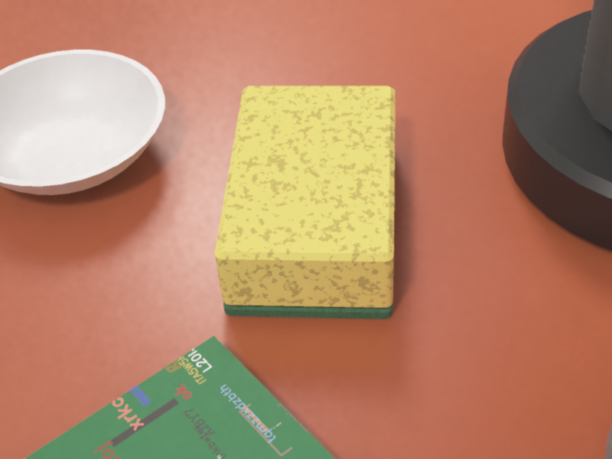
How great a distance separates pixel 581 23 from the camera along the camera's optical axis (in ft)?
1.53

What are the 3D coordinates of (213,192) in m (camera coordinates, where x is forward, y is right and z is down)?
(0.453, -0.041, -0.016)

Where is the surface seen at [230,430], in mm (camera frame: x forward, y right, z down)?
(353, -26, 69)

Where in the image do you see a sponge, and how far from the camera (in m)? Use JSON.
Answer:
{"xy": [310, 204], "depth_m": 0.394}

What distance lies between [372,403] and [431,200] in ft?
0.35

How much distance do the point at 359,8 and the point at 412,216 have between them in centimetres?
15.6

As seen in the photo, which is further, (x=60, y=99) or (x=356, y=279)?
(x=60, y=99)

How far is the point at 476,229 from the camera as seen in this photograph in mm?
430

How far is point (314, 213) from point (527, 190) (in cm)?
10.0

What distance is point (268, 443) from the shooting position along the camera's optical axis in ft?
1.15

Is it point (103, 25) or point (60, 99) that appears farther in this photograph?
point (103, 25)

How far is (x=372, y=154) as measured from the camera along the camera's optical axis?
0.41 m

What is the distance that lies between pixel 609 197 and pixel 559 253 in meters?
0.03

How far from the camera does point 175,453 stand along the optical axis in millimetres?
348

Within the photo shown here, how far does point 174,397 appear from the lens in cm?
36.4

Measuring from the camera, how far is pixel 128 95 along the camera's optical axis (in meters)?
0.48

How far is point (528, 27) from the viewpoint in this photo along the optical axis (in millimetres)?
527
